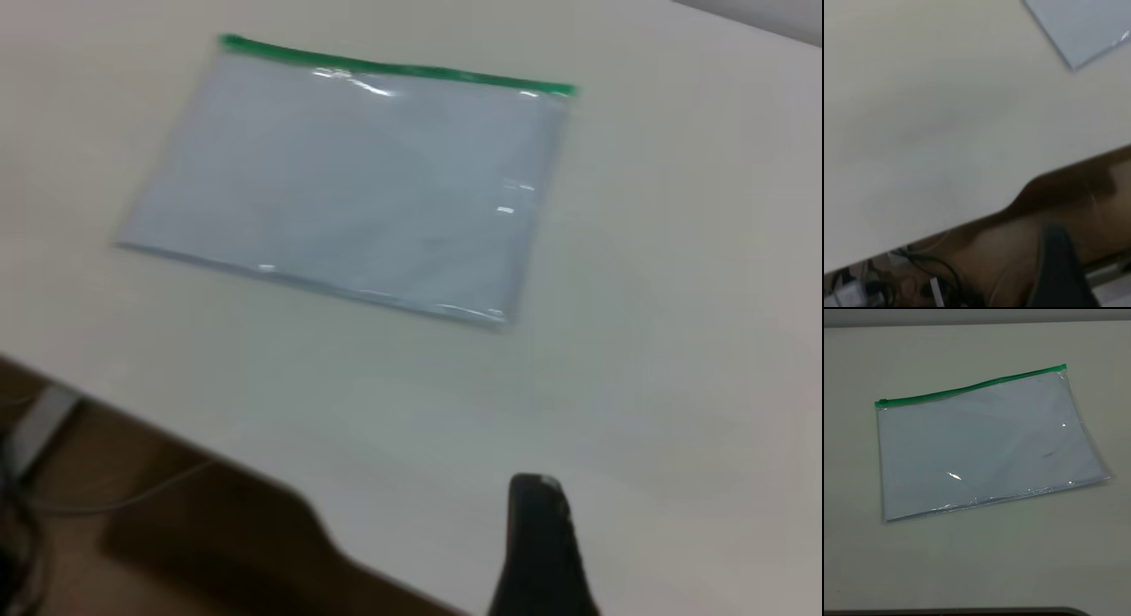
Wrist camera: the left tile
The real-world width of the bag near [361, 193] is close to 30.3 cm.
